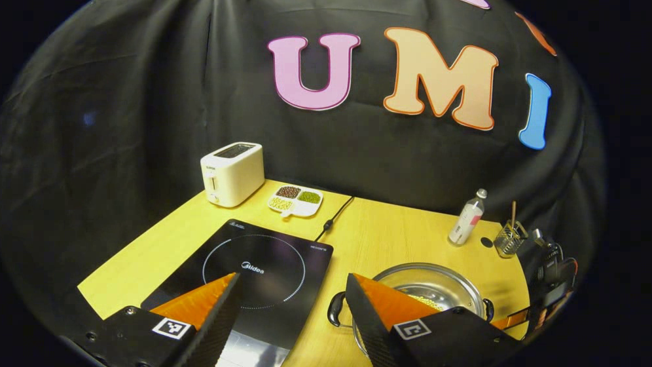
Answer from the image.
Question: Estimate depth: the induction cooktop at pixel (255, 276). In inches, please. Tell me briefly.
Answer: About 12.7 inches from the camera.

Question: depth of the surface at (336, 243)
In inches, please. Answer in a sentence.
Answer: That's 19.3 inches.

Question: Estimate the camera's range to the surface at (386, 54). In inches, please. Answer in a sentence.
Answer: It's about 18.0 inches away.

